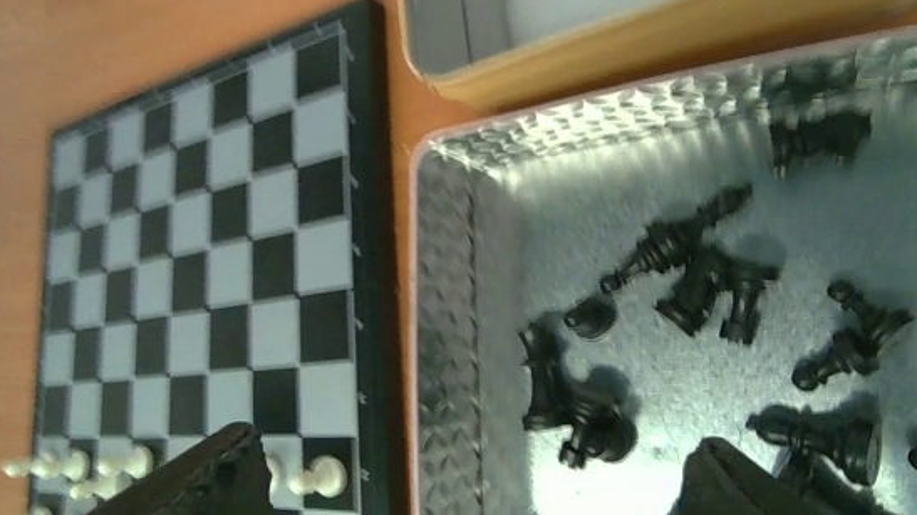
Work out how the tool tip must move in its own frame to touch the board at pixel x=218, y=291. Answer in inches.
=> left by 5.3 inches, down by 4.3 inches, forward by 8.4 inches
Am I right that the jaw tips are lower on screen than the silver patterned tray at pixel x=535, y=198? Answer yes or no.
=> yes
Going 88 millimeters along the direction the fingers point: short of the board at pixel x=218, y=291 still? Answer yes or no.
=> yes
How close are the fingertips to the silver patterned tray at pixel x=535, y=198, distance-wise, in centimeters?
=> approximately 18.1 centimeters
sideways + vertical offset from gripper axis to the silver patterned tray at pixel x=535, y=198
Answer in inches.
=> right by 0.8 inches, down by 1.5 inches
